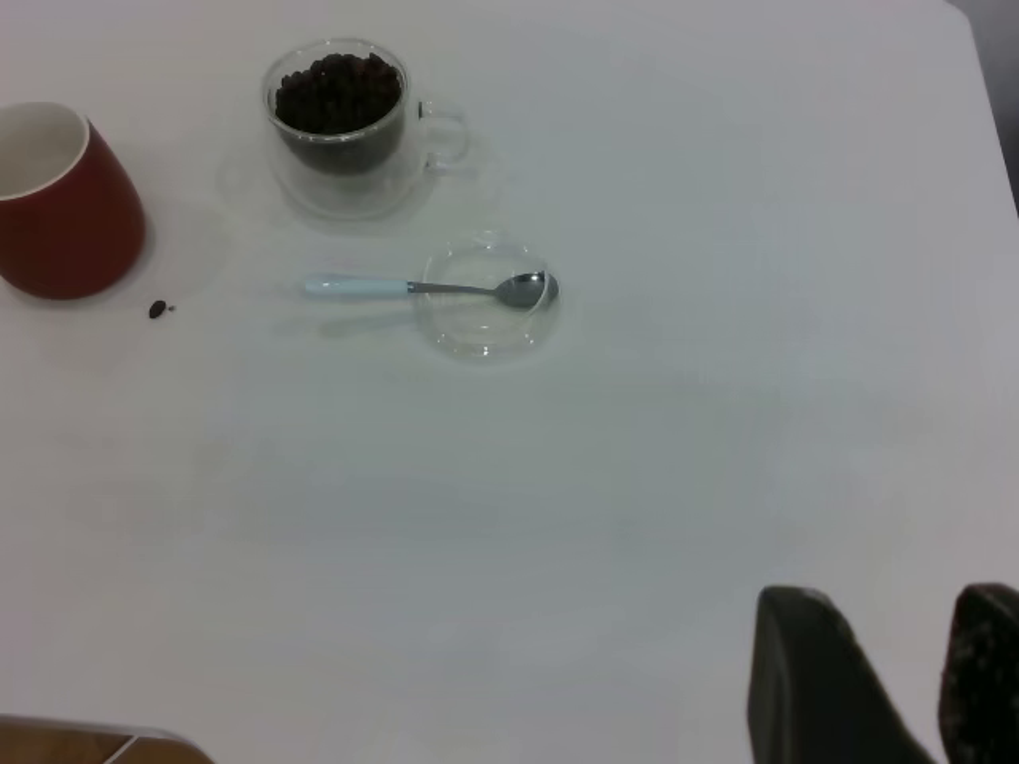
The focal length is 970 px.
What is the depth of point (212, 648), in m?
0.474
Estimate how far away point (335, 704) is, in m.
0.460
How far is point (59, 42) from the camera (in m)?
0.699
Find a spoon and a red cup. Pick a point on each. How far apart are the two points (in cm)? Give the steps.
Spoon: at (518, 293), depth ≈ 58.3 cm
Red cup: at (72, 218), depth ≈ 53.7 cm
Offset across the image ≈ 24.9 cm
Depth offset = 58.3 − 53.7 = 4.6 cm
Total distance = √(offset across the image² + depth offset²) = √(24.9² + 4.6²) = 25.3 cm
